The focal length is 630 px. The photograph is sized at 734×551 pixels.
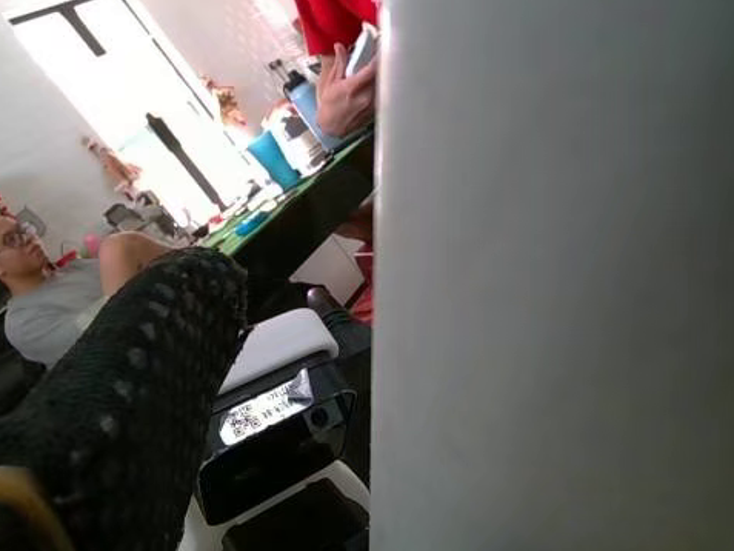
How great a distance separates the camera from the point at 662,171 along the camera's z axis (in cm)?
6.8

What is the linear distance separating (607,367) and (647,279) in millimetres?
12

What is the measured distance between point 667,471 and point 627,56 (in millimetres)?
51

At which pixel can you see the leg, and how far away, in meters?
[617, 247], 0.071 meters

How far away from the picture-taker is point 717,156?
6.7cm

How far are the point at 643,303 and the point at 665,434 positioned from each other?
18 millimetres

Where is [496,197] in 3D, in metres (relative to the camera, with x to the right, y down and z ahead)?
(0.016, -0.010, 0.076)

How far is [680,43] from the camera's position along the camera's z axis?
6.5 centimetres

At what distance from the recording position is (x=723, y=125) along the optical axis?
0.066 meters

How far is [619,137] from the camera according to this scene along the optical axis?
6.9cm

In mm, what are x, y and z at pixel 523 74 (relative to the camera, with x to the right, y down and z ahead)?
(18, -23, 70)

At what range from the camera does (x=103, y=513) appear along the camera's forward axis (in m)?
0.081

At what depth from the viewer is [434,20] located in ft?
0.249

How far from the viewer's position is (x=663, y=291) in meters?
0.071

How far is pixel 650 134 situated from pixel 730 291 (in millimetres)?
20
